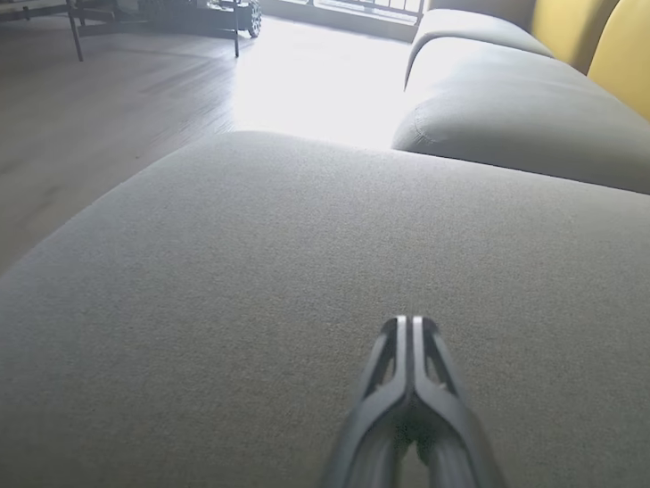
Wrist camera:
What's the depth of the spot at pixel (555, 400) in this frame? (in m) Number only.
0.22
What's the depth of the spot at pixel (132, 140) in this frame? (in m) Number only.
1.40
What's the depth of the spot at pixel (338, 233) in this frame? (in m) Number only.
0.34
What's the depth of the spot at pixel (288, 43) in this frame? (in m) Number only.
2.69
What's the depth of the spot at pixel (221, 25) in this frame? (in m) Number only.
2.60
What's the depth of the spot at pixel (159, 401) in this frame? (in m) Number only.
0.22
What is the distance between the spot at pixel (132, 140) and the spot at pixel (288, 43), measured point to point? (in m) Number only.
1.60
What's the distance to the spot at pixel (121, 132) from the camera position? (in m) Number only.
1.45
